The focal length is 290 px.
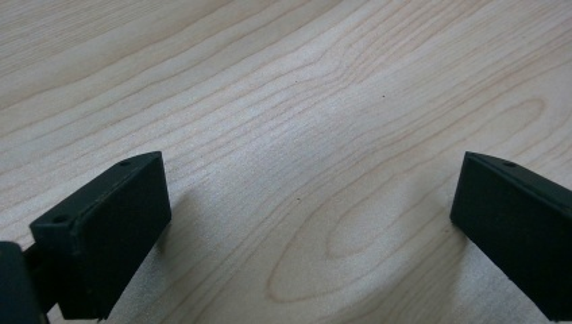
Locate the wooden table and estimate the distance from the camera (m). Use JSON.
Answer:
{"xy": [304, 101], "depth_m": 0.153}

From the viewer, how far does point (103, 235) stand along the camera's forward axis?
6.5cm

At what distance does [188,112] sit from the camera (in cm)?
15.0

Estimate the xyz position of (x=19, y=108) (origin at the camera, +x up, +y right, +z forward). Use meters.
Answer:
(0.028, -0.138, 0.151)

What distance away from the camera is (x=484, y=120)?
0.15 m

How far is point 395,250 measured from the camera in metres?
0.12

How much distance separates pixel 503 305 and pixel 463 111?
9.1cm

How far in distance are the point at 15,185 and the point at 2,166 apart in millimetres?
14

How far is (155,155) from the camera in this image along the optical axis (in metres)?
0.09

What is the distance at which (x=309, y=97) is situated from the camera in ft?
0.51

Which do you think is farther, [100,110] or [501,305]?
[100,110]

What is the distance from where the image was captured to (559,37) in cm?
17.4

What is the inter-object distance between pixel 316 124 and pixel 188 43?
0.09 meters

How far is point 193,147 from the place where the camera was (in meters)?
0.14

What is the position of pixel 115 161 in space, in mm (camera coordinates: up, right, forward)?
(0, -80, 136)

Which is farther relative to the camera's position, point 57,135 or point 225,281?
point 57,135

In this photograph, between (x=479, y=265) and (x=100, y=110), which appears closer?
(x=479, y=265)

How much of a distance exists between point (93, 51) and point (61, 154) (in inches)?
2.63
